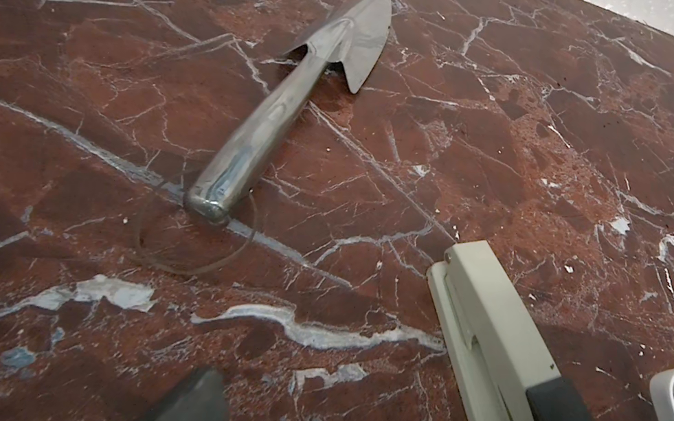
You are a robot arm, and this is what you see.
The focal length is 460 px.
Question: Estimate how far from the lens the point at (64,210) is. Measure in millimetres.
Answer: 268 mm, roughly.

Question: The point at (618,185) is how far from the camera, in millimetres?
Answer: Looks like 365 mm.

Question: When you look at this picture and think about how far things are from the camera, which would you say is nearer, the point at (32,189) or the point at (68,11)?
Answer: The point at (32,189), I think.

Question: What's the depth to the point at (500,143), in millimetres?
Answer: 361 mm, roughly.

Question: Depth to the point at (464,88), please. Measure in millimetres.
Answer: Close to 389 mm.

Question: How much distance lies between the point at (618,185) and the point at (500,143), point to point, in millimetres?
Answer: Looks like 116 mm.

